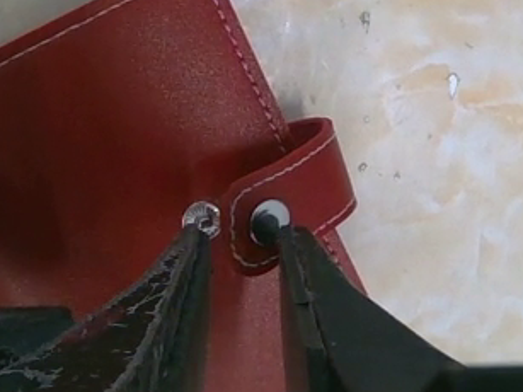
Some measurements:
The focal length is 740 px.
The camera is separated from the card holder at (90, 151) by 6 inches.
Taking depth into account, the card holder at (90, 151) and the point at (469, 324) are 5 inches apart.
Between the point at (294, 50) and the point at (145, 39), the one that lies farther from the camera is the point at (294, 50).
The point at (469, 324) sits 8 inches from the camera.
